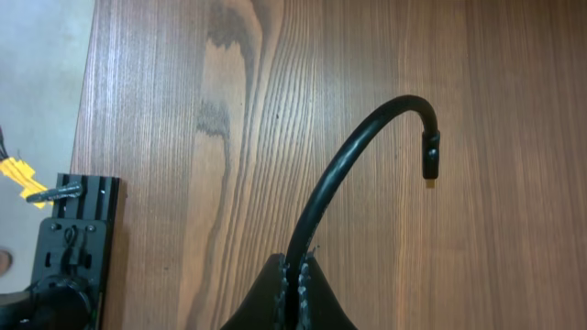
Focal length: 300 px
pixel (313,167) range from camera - 0.395 m
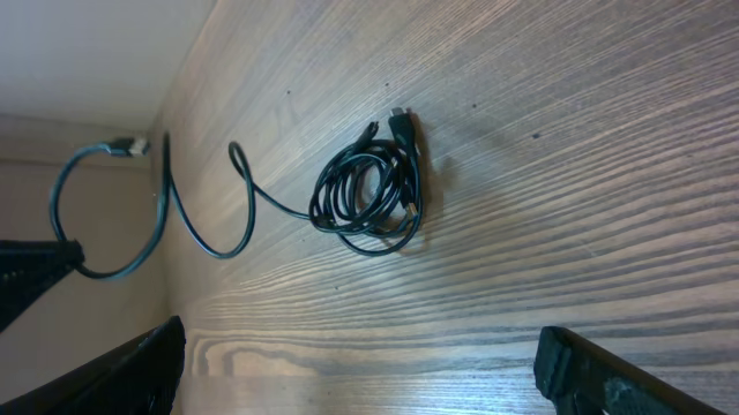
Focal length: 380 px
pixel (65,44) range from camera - 0.693 m
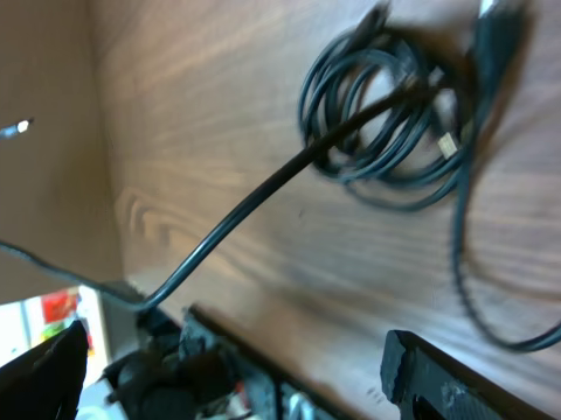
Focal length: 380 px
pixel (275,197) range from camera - 0.389 m
